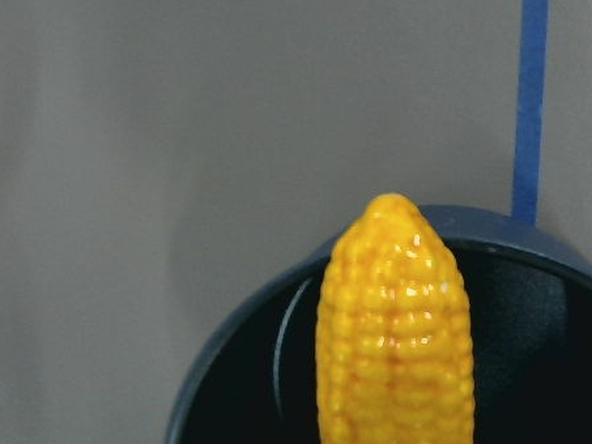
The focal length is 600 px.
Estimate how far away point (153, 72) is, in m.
0.271
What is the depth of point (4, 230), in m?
0.289
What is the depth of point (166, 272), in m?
0.276
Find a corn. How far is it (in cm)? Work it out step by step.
Position in the image: (394, 319)
Opposite edges: (318, 322), (469, 322)
Size in pixels = 469 − 318 = 151 px
Actual size ≈ 3.3 cm
Depth = focal length × actual size / size in pixels = 600 × 3.3 / 151 = 13.1 cm
